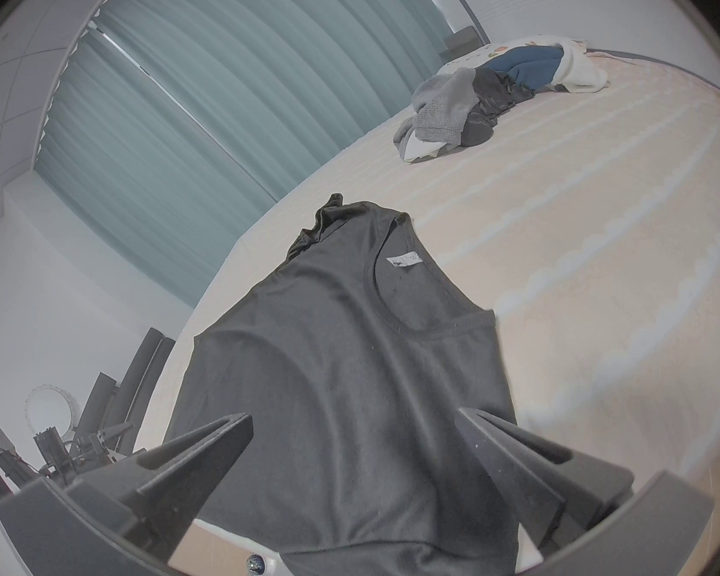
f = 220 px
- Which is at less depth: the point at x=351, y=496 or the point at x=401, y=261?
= point at x=351, y=496
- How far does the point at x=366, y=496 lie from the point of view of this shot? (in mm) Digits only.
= 105
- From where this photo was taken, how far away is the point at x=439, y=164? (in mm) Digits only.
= 340
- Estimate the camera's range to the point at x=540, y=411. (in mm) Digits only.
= 93
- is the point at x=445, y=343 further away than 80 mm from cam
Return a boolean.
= True
